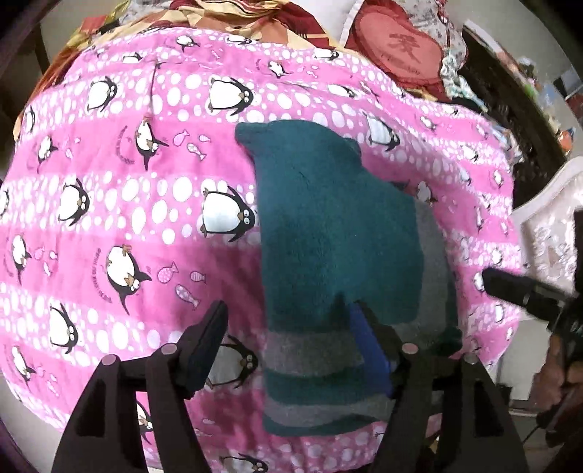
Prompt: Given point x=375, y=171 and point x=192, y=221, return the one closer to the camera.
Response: point x=192, y=221

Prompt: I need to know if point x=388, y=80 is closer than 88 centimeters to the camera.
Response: yes

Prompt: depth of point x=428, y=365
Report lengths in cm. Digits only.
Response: 6.0

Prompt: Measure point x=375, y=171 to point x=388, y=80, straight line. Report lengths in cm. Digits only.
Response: 31.2

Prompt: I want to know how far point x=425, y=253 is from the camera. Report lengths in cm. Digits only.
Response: 18.9

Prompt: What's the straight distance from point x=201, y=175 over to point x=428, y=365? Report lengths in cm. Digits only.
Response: 21.8

